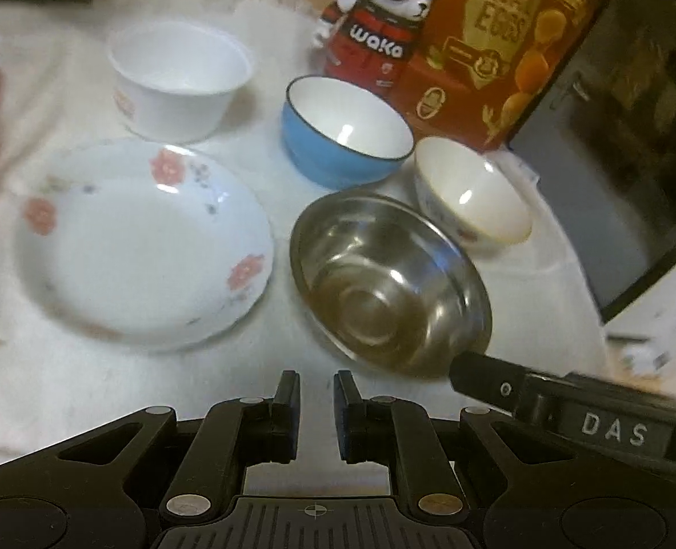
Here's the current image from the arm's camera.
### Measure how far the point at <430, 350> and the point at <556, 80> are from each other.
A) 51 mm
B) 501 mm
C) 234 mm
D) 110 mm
B

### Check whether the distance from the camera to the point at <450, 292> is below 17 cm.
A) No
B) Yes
A

